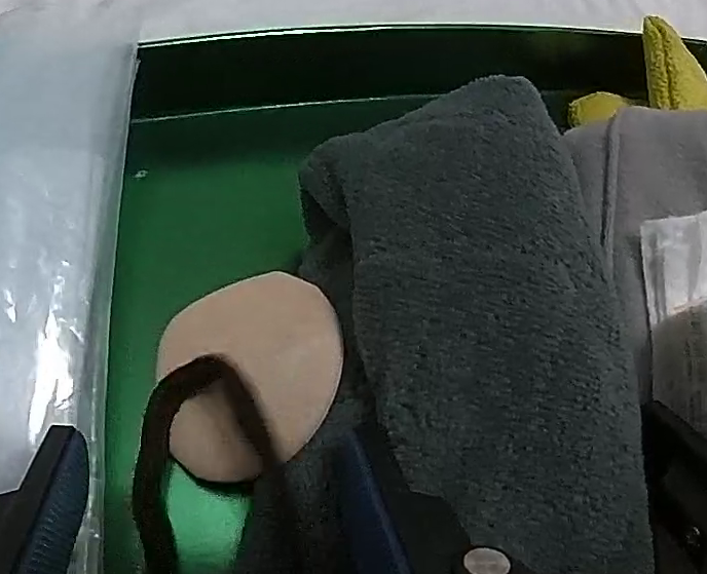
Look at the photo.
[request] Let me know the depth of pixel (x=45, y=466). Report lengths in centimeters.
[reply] 9.0 centimeters
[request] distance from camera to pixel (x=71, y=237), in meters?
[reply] 0.123 meters
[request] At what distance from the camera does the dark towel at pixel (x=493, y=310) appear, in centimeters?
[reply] 11.4 centimeters
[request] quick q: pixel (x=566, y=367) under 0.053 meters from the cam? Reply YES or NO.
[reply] NO
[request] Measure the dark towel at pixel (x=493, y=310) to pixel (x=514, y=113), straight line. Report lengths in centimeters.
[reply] 4.4 centimeters
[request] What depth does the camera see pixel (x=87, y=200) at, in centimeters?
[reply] 12.8 centimeters
